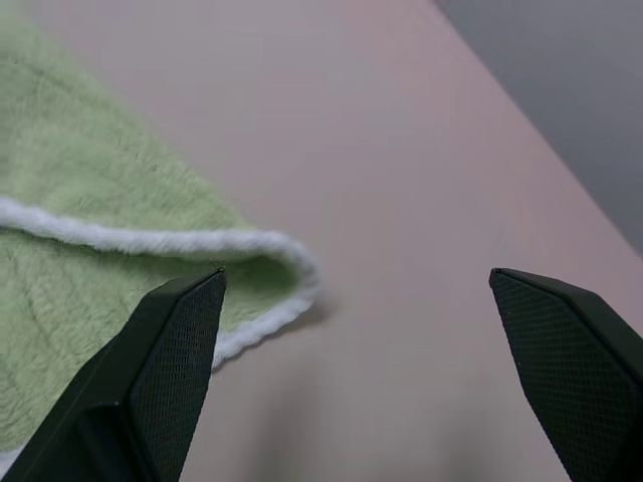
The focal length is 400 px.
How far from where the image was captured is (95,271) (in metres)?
0.14

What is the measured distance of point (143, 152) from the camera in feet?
0.58

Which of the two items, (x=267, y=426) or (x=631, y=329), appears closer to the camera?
(x=631, y=329)

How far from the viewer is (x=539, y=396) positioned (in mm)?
81

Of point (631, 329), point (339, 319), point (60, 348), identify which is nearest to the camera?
point (631, 329)

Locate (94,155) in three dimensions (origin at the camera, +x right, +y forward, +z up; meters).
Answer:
(-0.094, 0.167, 0.037)

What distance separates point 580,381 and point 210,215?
0.15 metres

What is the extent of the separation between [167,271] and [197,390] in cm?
8.3

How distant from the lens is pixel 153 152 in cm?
17.9

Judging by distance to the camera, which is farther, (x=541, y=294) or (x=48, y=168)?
(x=48, y=168)

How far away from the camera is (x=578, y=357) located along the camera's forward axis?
0.07 metres

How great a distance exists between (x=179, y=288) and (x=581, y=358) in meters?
0.07

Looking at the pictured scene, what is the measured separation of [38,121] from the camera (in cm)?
16.4

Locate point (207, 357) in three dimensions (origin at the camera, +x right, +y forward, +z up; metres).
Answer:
(-0.024, 0.089, -0.026)

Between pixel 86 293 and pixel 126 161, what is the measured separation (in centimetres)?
6.2

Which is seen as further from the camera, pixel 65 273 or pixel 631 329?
pixel 65 273

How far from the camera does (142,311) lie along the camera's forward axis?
0.234 feet

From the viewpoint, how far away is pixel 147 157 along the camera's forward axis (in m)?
0.18

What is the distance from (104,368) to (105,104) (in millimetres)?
160

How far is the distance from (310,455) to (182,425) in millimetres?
92

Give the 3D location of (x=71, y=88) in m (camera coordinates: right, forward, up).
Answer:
(-0.110, 0.177, 0.069)

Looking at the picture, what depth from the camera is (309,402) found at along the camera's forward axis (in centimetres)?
15.7

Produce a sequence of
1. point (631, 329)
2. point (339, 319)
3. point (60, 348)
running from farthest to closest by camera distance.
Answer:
point (339, 319) > point (60, 348) > point (631, 329)
